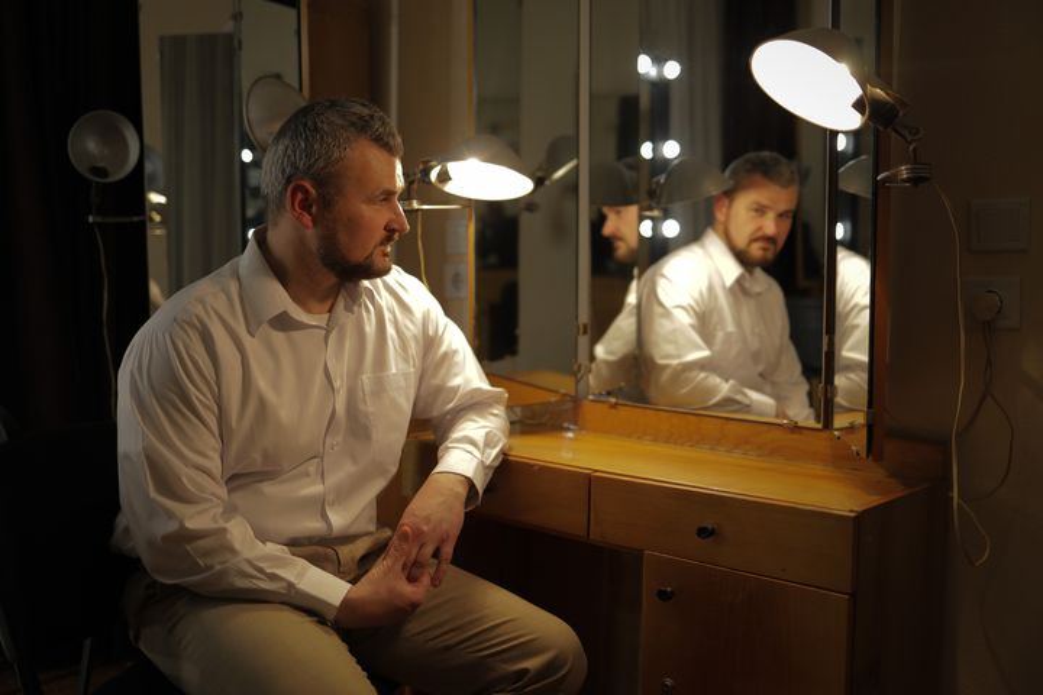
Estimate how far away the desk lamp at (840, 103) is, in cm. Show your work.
Edges: (759, 44), (931, 175)
True span ≈ 35.2 cm
Apparent span = √((931 - 759)² + (175 - 44)²) = 216 px
Focal length ≈ 900 px
Distance from the camera = focal length · true span / apparent span = 900 · 35.2 / 216 = 146.7 cm
